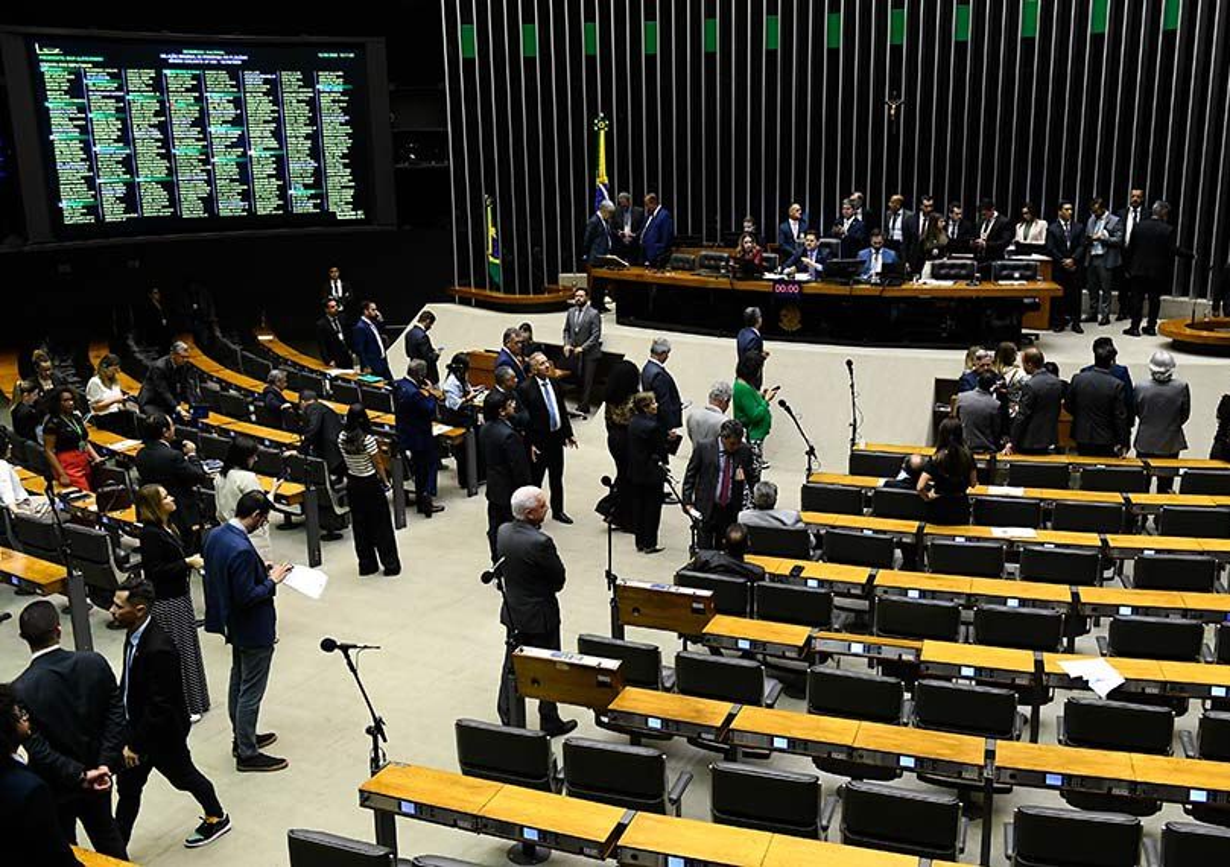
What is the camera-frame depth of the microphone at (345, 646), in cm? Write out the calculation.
Edge pixels: (321, 639), (380, 649)
Real span across the view ≈ 24.8 cm
Apparent span = √((380 - 321)² + (649 - 639)²) = 60 px
Focal length ≈ 1160 px
Depth = focal length × real span / apparent span = 1160 × 24.8 / 60 = 479.5 cm
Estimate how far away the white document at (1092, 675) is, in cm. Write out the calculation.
Edge pixels: (1059, 661), (1108, 696)
Real span across the view ≈ 29.0 cm
Apparent span = √((1108 - 1059)² + (696 - 661)²) = 60 px
Depth = focal length × real span / apparent span = 1160 × 29.0 / 60 = 560.7 cm
